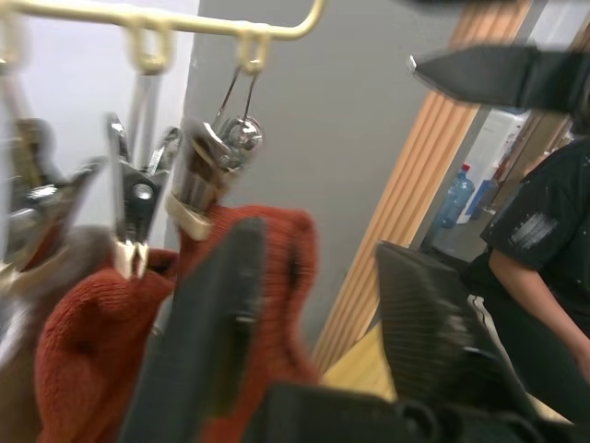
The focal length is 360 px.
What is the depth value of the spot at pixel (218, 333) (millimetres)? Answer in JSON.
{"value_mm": 61}
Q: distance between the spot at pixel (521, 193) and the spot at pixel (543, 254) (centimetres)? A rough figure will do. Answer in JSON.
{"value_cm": 14}
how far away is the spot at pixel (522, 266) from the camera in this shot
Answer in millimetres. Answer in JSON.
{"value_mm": 815}
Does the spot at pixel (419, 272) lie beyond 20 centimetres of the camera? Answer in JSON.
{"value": false}
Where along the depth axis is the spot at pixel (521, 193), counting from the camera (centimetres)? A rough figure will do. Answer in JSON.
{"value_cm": 82}
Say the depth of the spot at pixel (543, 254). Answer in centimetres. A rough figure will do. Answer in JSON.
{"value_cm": 79}
